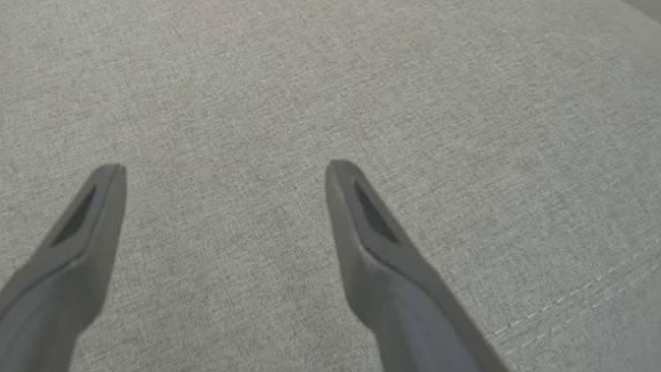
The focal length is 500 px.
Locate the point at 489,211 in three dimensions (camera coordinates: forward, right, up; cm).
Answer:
(20.7, 6.1, -1.0)

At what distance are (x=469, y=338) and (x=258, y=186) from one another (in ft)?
0.456

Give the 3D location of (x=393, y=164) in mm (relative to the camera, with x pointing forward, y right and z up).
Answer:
(216, 26, 10)

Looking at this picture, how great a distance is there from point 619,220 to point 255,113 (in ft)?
0.500

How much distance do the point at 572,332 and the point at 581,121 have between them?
9.6 centimetres

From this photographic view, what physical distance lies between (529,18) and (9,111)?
0.268m

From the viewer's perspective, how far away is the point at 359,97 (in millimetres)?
234

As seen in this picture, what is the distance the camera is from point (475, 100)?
0.238 metres

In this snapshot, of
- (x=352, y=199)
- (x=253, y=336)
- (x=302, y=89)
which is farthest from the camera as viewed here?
(x=302, y=89)

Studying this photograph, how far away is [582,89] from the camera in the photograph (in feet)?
0.813

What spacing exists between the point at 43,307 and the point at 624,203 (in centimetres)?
21.6

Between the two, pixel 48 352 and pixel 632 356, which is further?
pixel 632 356

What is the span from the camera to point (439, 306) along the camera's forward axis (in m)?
0.081

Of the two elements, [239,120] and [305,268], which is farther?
[239,120]

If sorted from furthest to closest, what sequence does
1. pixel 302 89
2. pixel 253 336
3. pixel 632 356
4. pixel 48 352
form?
pixel 302 89
pixel 632 356
pixel 253 336
pixel 48 352

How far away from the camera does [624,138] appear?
0.235 meters

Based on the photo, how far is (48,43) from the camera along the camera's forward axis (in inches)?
9.69

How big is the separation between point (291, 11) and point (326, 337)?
0.176m

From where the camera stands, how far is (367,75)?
24.2 cm

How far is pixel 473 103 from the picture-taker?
237mm

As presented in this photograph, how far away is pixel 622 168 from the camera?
22.6 cm

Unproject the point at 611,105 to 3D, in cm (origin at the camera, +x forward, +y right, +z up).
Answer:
(24.5, 12.5, 3.7)

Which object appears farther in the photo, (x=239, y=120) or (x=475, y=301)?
(x=239, y=120)
